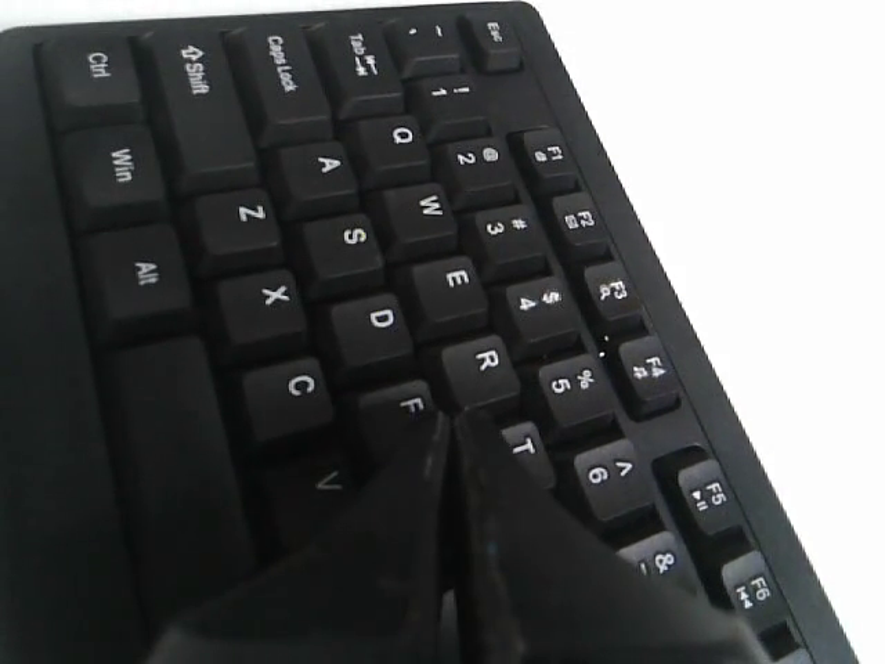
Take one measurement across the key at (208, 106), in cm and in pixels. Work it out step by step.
Actual size ~ 1.7 cm
Edges: (157, 122), (236, 98)
Size in the image = sqrt((236 - 157)**2 + (122 - 98)**2) = 83 px
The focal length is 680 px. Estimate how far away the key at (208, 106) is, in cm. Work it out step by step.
Distance from the camera = focal length * actual size / size in the image = 680 * 1.7 / 83 = 13.9 cm
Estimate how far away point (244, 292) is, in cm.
13.1
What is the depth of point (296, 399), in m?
0.125
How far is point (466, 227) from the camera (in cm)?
15.2
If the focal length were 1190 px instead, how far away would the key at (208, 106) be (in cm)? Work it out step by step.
Distance from the camera = focal length * actual size / size in the image = 1190 * 1.7 / 83 = 24.4 cm
